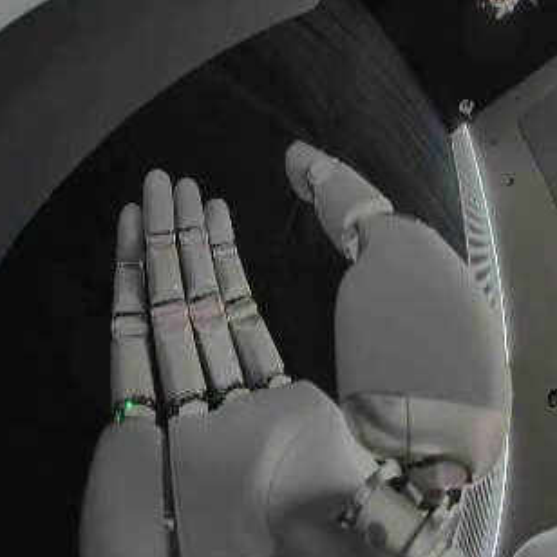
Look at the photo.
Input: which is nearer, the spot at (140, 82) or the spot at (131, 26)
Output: The spot at (131, 26)
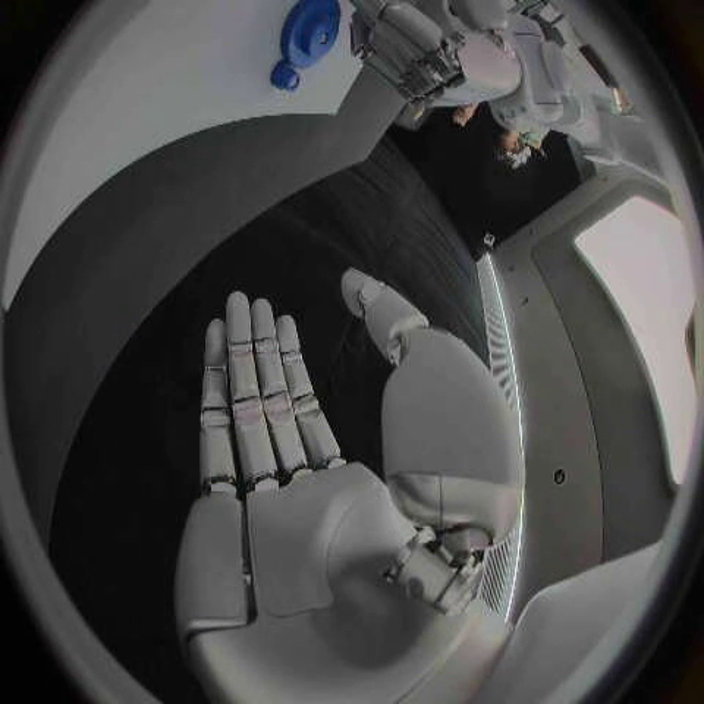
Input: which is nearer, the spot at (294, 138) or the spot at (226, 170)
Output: The spot at (226, 170)
